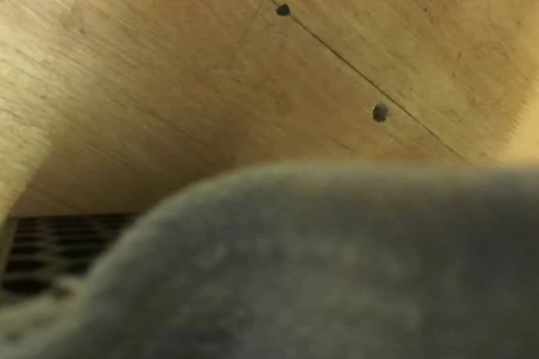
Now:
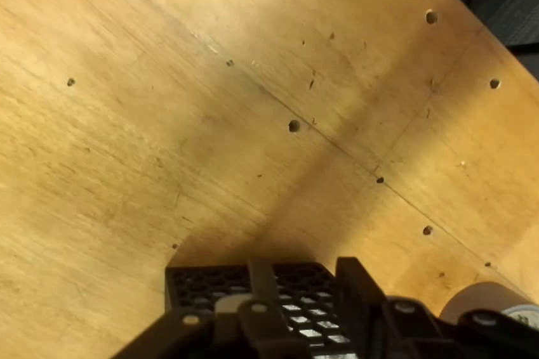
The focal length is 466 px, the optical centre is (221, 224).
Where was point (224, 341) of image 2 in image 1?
moved
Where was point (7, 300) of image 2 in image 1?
out of view
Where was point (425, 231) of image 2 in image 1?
[378, 115]
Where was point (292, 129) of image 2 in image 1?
out of view
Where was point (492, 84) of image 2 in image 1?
out of view
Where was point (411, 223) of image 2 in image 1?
[352, 98]
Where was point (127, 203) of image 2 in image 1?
out of view
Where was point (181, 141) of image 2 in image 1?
out of view
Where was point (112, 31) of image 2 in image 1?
out of view
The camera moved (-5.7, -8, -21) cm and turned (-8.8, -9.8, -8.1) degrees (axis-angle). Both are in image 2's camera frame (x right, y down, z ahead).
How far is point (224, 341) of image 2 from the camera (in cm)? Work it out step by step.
Match in image 1: it moved, so can't triangulate
Depth by eye ≈ 11.4 cm
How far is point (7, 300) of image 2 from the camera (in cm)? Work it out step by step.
Match in image 1: out of view, so can't triangulate
Depth by eye ≈ 36.2 cm
